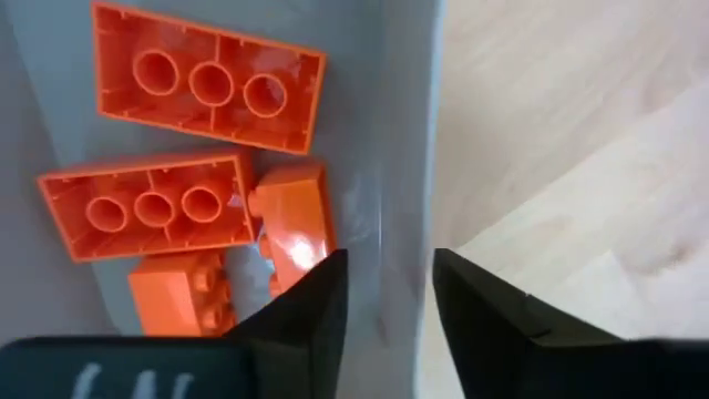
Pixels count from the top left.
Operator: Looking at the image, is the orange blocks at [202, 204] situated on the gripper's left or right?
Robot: left
